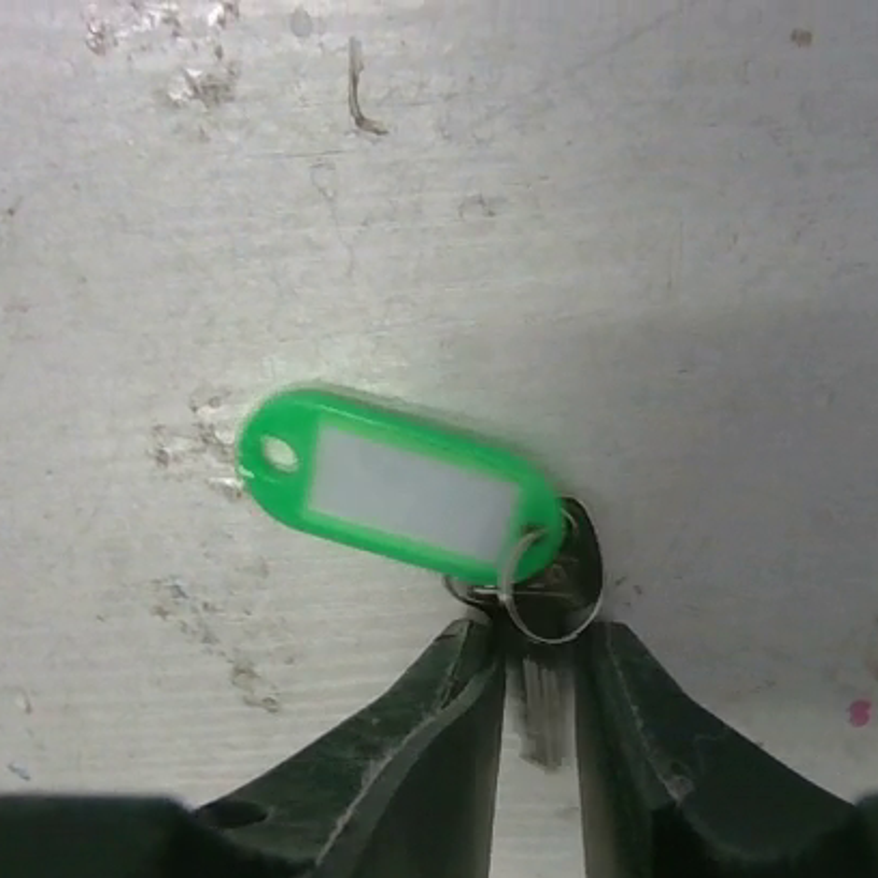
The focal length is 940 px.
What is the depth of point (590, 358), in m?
0.130
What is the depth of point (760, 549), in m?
0.142
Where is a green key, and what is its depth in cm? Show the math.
Pixel: (405, 491)
Endpoints: (241, 434), (563, 536)
Span in pixels = √((563 − 241)² + (536 − 434)²) = 338 px
Real span ≈ 4.9 cm
Distance = focal length × real span / span in pixels = 940 × 4.9 / 338 = 13.6 cm
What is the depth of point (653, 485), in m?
0.138
